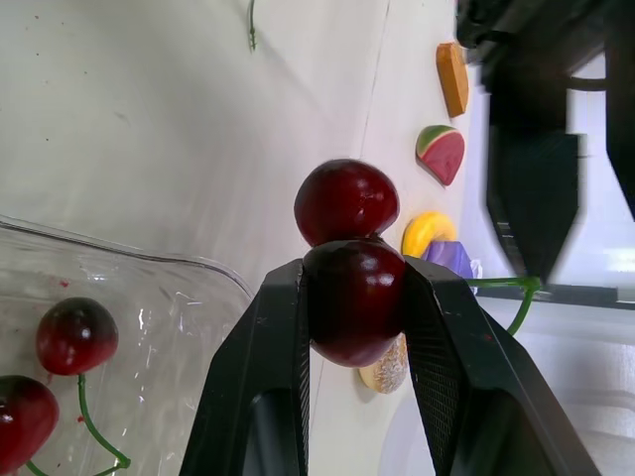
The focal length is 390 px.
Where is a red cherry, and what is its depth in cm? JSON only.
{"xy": [347, 200], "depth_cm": 9.8}
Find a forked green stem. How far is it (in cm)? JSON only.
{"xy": [124, 461], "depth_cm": 17.8}
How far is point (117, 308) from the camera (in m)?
0.18
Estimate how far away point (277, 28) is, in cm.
27.5
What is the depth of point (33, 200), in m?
0.15
